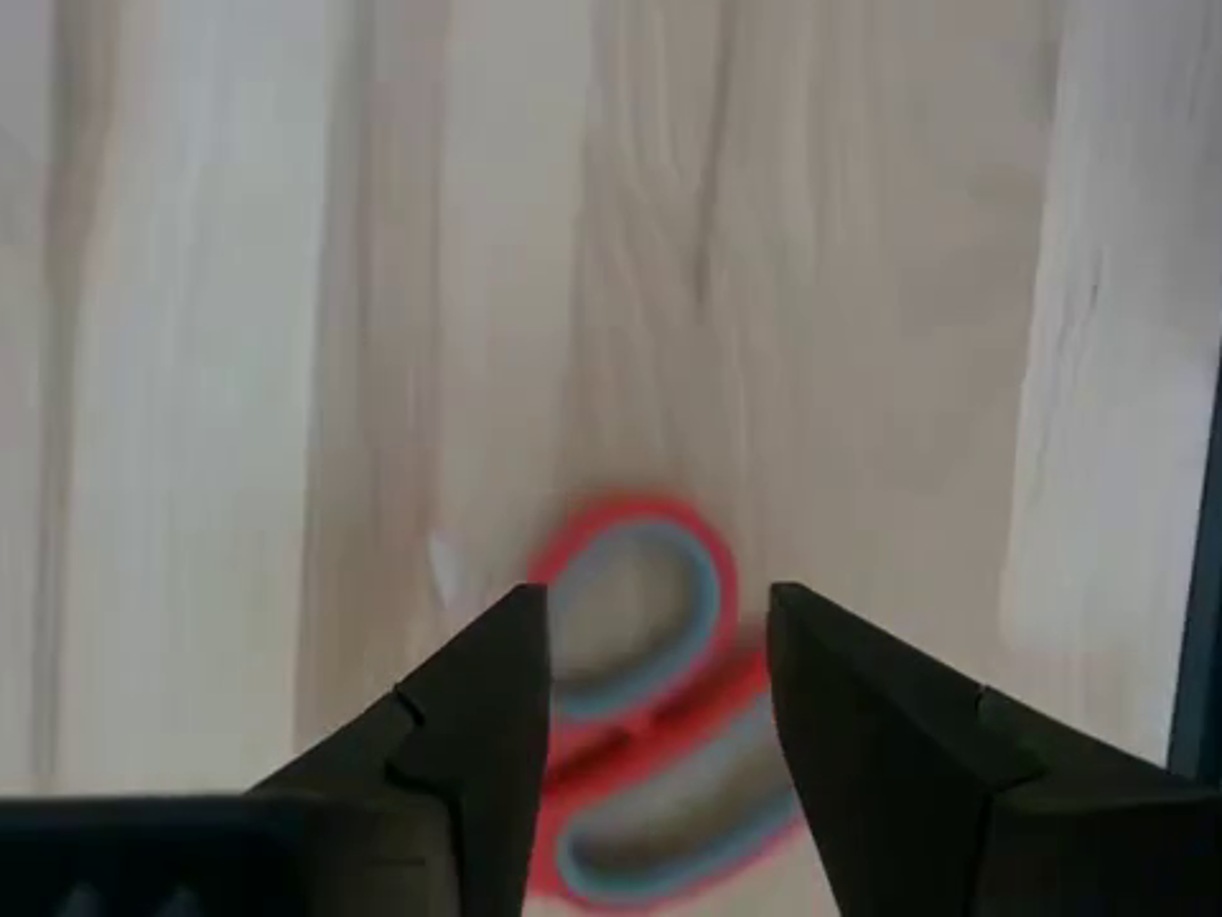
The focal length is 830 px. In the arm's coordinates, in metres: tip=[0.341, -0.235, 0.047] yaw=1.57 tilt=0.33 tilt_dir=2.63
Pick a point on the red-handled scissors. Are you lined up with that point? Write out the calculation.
Red-handled scissors: at (630, 518)
Spot straight below the gripper: (584, 551)
Error right in the picture ≈ 0.009 m
Error up in the picture ≈ 0.006 m
Picture right, in the arm's axes = (cos(yaw), sin(yaw)) = (cos(1.57), sin(1.57)) = (0.001, 1.000)
Picture up, in the arm's axes = (-sin(yaw), cos(yaw)) = (-1.000, 0.001)
Move = error right · picture right + error up · picture up = 0.009 · (0.001, 1.000) + 0.006 · (-1.000, 0.001) = (-0.006, 0.009) m
New position = tip + move = (0.341, -0.235) + (-0.006, 0.009) = (0.335, -0.226) m
Distance to move = √((-0.006)² + 0.009²) = 0.011 m
Lined up (within 0.02 m)? 0.011 < 0.02, so yes
